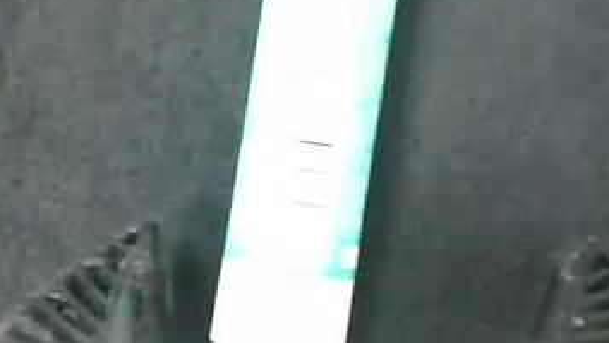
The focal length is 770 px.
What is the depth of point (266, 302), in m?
0.132
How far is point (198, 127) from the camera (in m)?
0.154
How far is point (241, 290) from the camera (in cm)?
13.4
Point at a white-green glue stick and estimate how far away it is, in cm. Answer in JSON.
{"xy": [316, 86], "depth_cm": 13.4}
